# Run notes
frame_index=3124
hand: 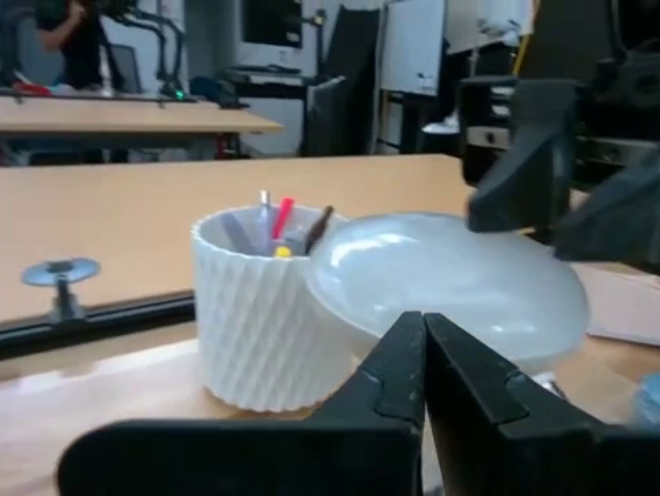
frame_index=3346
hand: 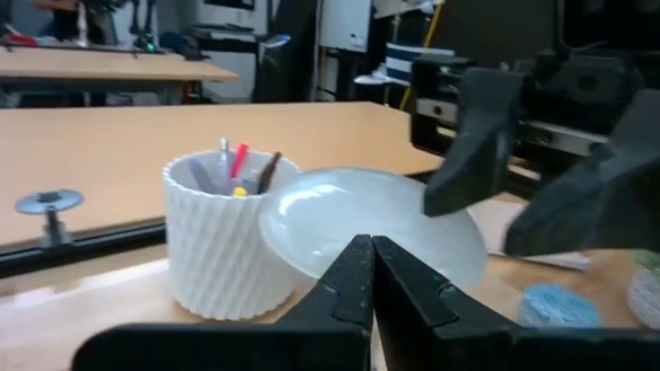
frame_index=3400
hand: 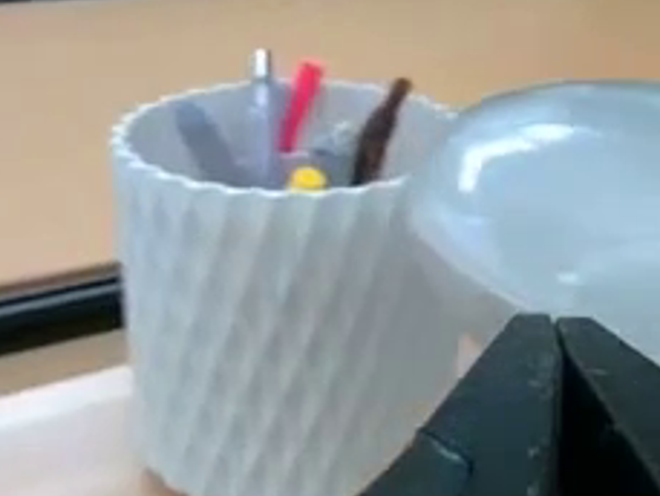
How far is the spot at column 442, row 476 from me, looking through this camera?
6.6 cm.
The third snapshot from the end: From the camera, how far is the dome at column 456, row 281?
13.7 cm.
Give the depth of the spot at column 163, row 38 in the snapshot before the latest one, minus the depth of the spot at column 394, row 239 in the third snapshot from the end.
320.1 cm.
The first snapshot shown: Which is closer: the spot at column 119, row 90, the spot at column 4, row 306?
The spot at column 4, row 306.
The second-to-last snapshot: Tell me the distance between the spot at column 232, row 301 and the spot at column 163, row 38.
368.3 cm.
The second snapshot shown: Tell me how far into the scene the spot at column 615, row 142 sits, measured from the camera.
12.4 cm.
